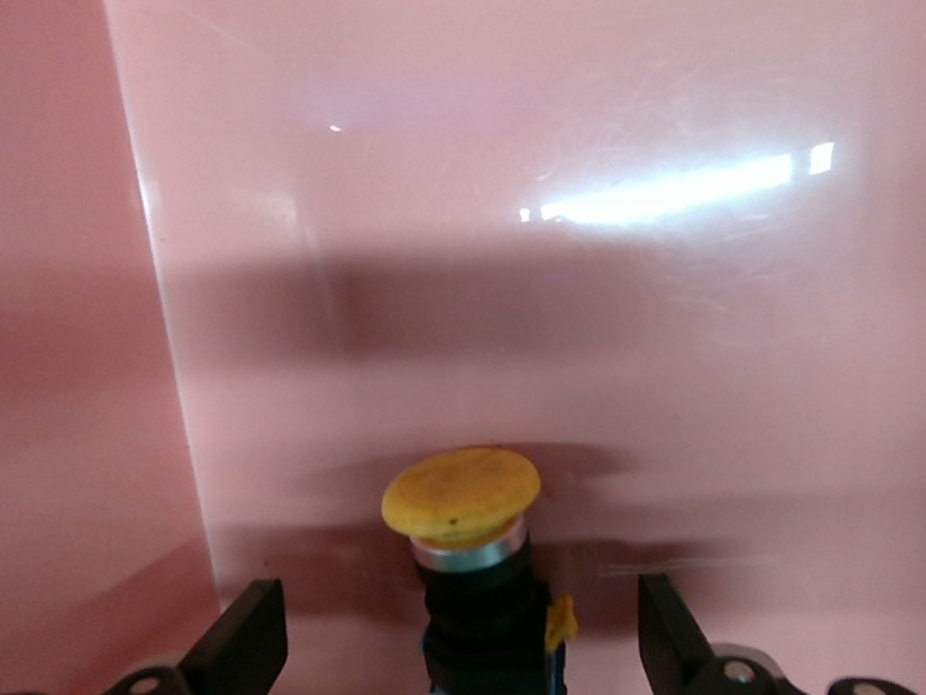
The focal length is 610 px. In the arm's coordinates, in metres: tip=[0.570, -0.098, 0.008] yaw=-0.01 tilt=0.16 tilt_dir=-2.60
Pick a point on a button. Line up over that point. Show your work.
Button: at (477, 600)
Spot straight below the gripper: (463, 597)
Error right in the picture ≈ 0.006 m
Error up in the picture ≈ 0.008 m
Picture right, in the arm's axes = (cos(yaw), sin(yaw)) = (cos(-0.01), sin(-0.01)) = (1.000, -0.010)
Picture up, in the arm's axes = (-sin(yaw), cos(yaw)) = (0.010, 1.000)
Move = error right · picture right + error up · picture up = 0.006 · (1.000, -0.010) + 0.008 · (0.010, 1.000) = (0.006, 0.008) m
Target = tip + move = (0.570, -0.098) + (0.006, 0.008) = (0.576, -0.090) m
Length of the move = √(0.006² + 0.008²) = 0.010 m
Lined up already (within 0.02 m)? 0.010 < 0.02, so yes
